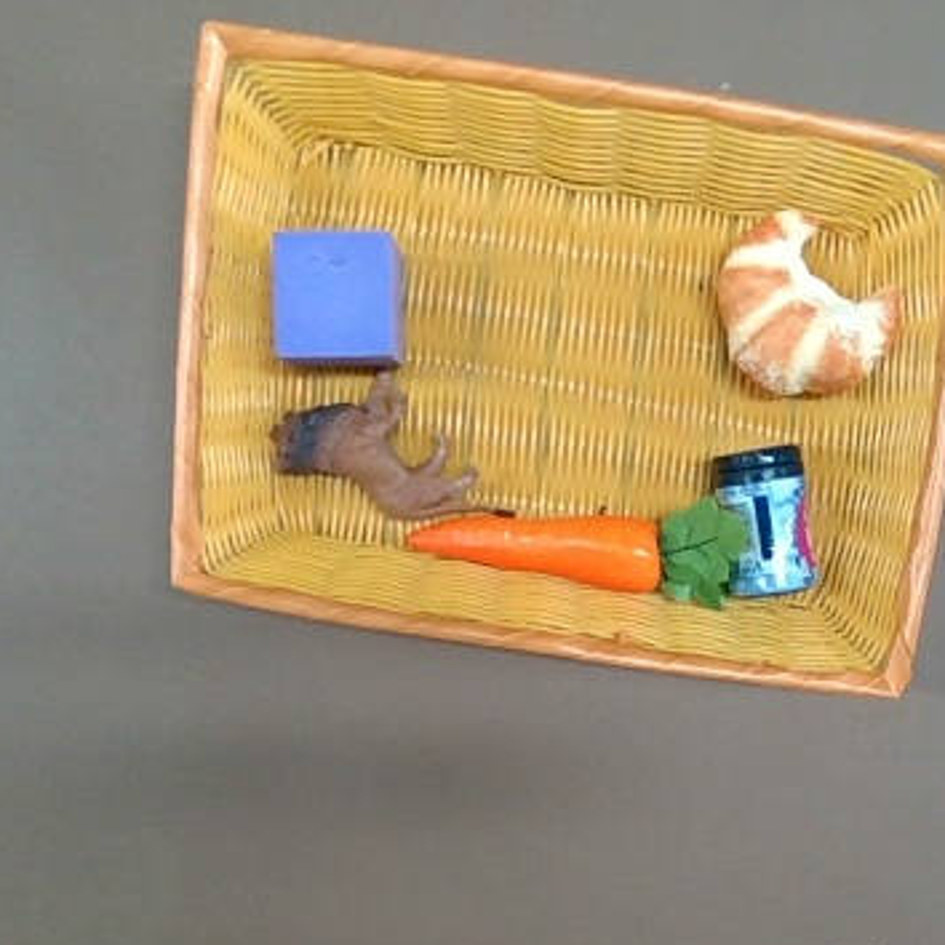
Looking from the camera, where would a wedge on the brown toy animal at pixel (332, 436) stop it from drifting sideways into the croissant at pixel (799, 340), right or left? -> right
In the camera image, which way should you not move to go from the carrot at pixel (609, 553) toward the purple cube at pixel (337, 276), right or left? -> right
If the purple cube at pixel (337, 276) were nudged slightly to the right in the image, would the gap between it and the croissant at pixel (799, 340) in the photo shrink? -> yes
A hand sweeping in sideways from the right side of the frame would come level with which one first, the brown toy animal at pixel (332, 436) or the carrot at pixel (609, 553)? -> the carrot
